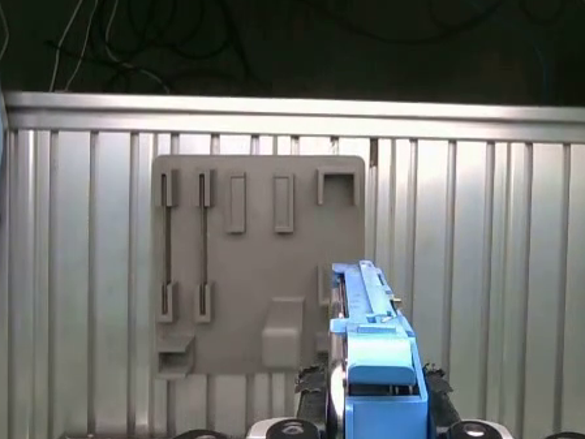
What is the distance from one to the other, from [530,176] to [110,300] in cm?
44.3

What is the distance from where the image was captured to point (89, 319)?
53.7 cm

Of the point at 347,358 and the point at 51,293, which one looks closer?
the point at 347,358

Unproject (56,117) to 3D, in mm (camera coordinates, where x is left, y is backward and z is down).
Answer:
(232, -521, -101)

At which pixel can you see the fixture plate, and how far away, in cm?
(259, 252), 51.3 cm

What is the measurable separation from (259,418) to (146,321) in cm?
15.1

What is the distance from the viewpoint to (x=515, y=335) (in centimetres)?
51.9

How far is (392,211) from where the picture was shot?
51.5cm

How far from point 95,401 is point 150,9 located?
42.12 inches

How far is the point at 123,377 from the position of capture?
0.540 meters

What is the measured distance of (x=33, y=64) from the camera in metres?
1.353

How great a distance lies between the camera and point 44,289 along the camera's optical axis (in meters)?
0.536

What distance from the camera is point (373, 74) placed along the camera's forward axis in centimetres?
130.3

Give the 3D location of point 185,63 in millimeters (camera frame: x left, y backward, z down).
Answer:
(273, -1326, -402)

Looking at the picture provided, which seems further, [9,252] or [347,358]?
[9,252]

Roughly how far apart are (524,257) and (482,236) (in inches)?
1.92

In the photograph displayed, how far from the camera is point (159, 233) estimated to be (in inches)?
20.18
